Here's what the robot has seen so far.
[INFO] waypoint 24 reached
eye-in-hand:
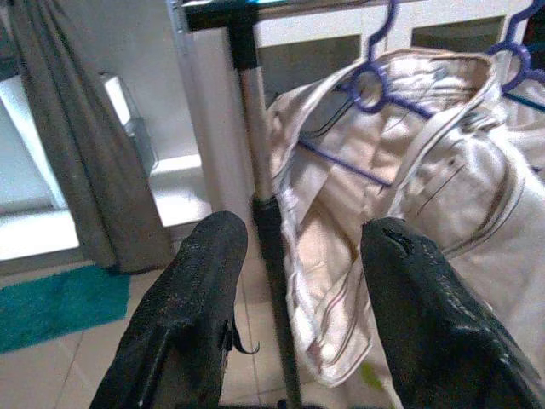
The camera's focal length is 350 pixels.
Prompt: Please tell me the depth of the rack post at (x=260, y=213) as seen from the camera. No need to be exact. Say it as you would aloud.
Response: Three hundred thirty-six millimetres.

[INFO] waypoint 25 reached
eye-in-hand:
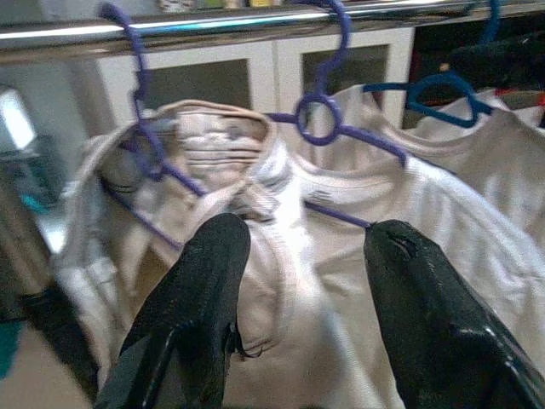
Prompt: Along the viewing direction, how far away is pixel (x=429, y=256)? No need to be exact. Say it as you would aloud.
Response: Seventy-six millimetres.

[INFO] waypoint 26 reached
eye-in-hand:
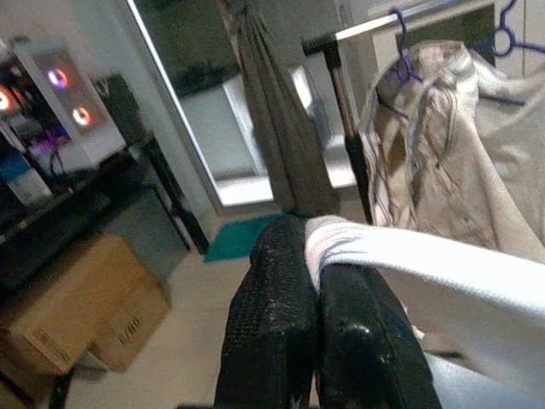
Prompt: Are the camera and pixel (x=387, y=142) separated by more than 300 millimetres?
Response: Yes.

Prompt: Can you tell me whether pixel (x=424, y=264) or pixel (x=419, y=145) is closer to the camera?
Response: Pixel (x=424, y=264).

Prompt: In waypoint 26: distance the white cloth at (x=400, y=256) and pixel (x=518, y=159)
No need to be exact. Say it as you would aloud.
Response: Five hundred sixty-eight millimetres.

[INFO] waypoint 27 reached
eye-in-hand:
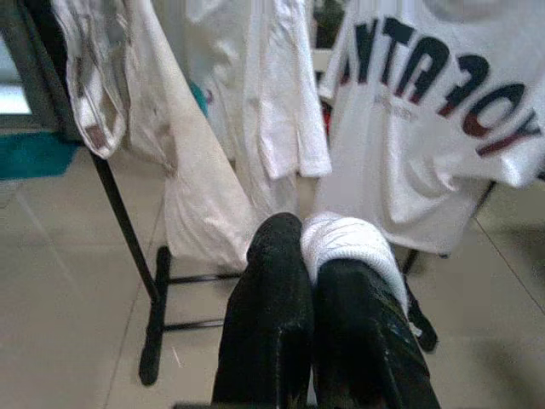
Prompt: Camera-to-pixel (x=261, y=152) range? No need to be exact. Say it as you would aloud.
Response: Four hundred fifty-eight millimetres.

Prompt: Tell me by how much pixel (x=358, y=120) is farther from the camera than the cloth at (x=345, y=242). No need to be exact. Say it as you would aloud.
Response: Five hundred seventy-four millimetres.

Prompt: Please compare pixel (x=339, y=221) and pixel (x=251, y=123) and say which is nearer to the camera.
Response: Pixel (x=339, y=221).

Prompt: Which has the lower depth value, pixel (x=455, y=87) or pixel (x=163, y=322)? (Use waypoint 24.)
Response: Pixel (x=163, y=322).

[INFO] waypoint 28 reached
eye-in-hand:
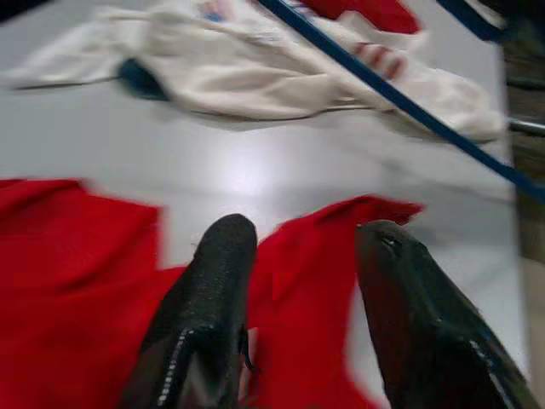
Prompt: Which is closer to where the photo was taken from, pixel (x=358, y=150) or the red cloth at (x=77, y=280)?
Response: The red cloth at (x=77, y=280).

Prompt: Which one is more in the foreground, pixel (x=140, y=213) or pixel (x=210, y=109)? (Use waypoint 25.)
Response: Pixel (x=210, y=109).

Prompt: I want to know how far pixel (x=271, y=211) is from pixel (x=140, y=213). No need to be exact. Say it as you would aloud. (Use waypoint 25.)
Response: One hundred thirty-eight millimetres.

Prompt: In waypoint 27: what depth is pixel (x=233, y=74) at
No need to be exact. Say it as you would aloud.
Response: Four hundred seventy millimetres.

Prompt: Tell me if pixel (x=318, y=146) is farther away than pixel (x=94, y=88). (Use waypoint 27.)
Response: No.

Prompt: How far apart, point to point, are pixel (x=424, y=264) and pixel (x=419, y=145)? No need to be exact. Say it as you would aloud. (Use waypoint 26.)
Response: Five hundred five millimetres.

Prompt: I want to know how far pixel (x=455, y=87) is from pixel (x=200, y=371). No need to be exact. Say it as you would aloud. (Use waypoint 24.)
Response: Two hundred ninety-three millimetres.

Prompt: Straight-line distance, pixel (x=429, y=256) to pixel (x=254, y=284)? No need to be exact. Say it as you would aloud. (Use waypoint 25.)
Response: One hundred twenty-nine millimetres.

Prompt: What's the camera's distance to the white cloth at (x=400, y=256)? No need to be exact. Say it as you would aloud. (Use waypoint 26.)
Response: Seventy-one millimetres.

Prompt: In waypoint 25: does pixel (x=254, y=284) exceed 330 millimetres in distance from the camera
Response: No.

